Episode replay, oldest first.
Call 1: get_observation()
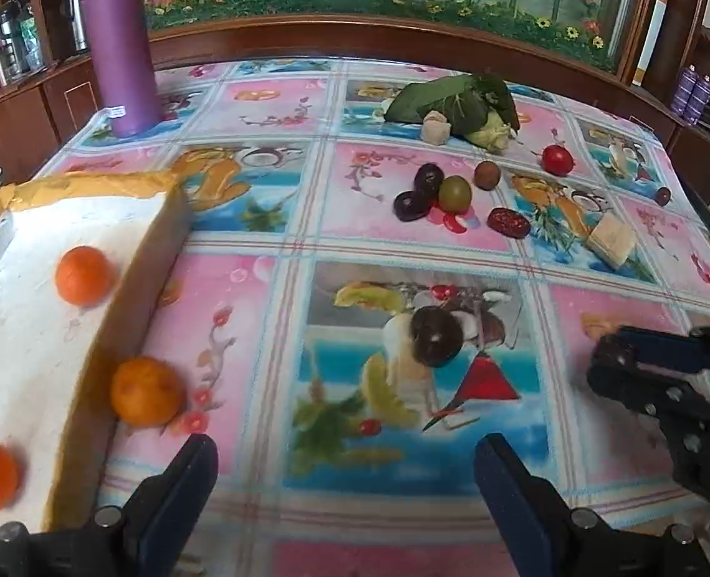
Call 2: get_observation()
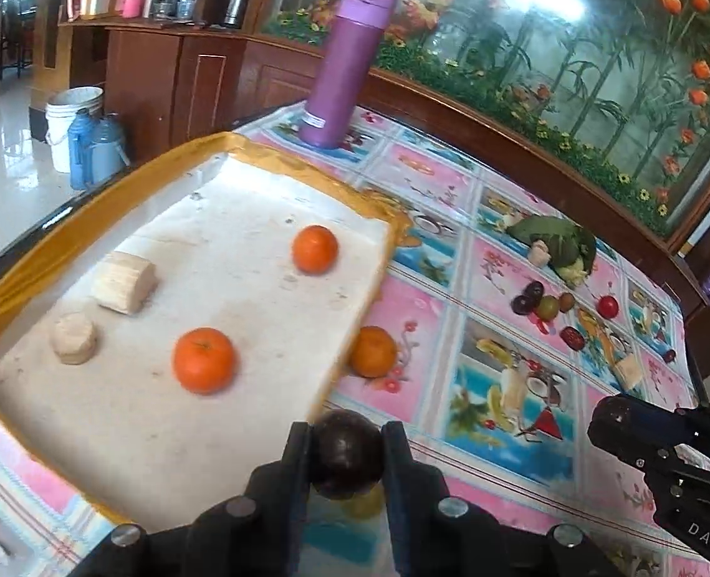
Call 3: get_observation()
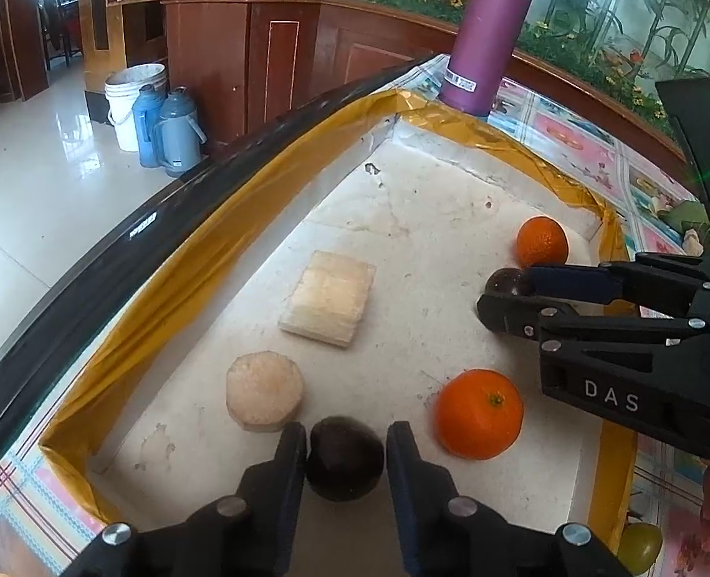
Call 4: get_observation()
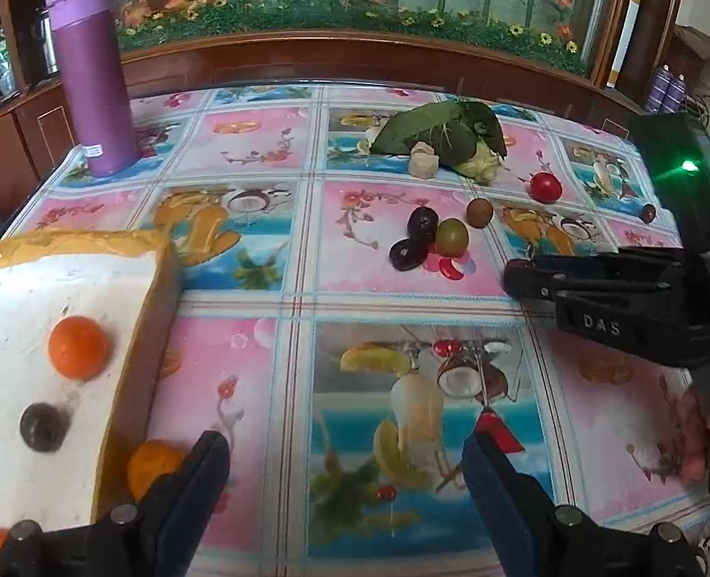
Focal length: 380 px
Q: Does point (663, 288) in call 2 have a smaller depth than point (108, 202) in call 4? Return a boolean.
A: False
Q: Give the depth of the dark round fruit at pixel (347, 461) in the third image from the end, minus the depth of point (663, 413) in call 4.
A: -86 mm.
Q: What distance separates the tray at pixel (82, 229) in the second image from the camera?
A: 202 mm.
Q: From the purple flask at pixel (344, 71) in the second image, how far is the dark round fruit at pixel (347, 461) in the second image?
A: 438 mm.
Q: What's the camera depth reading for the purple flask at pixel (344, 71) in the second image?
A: 409 mm.
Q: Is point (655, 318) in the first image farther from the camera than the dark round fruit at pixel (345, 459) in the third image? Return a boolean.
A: True
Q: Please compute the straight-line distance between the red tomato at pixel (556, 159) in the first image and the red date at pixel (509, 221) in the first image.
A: 135 mm.
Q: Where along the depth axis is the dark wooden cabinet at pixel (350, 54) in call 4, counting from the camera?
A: 1003 mm.
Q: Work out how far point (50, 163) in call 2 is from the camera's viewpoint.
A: 1455 mm.
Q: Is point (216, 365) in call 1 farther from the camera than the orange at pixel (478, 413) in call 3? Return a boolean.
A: True
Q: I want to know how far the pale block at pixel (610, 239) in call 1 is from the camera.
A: 234 mm.
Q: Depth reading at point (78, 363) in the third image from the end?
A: 173 mm.
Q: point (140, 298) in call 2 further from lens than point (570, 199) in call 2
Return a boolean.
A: False
